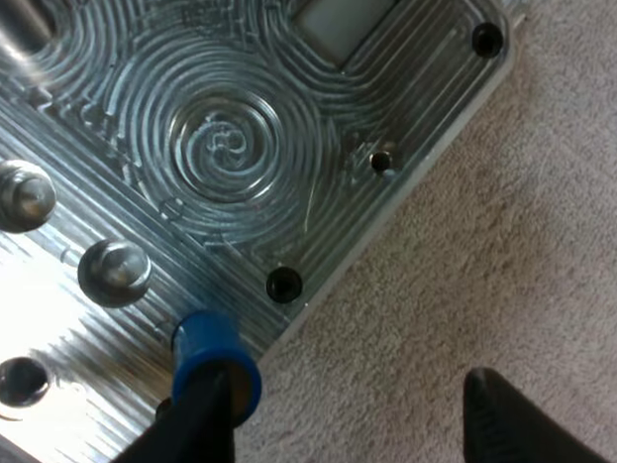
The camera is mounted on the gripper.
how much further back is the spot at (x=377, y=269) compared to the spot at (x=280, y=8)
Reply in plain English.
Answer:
Roughly 7.0 centimetres.
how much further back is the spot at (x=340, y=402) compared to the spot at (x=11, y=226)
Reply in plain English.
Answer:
Roughly 8.3 centimetres.
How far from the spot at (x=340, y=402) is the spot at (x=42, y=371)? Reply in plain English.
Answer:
Estimated: 11.9 centimetres.
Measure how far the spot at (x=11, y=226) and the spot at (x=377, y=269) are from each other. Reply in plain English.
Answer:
I get 13.4 centimetres.
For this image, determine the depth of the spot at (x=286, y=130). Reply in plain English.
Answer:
It's roughly 17.1 centimetres from the lens.
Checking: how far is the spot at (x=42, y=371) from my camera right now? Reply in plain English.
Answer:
Looks like 15.9 centimetres.
